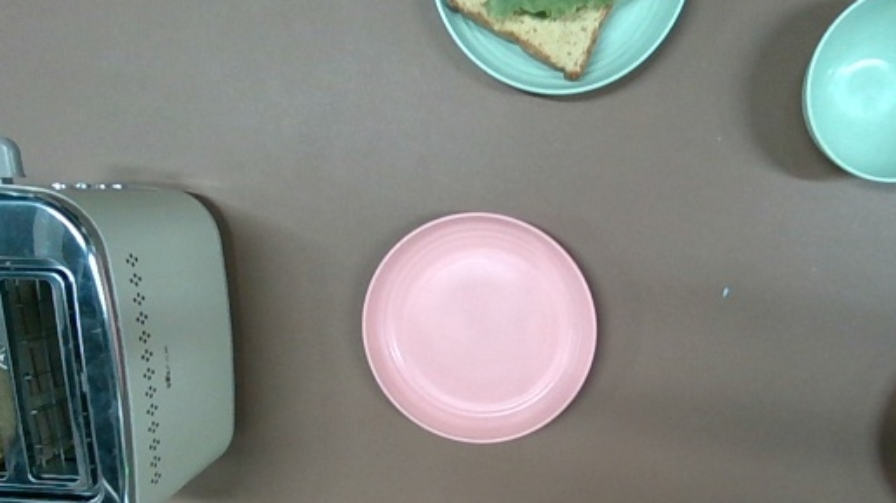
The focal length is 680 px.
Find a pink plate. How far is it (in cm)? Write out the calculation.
Pixel: (481, 329)
Edge pixels: (362, 328), (597, 328)
Apparent span = 597 - 362 = 235 px
True span ≈ 20.2 cm
Depth = focal length × true span / apparent span = 680 × 20.2 / 235 = 58.5 cm
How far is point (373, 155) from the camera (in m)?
0.562
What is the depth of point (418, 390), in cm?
60.2
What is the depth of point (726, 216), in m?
0.555
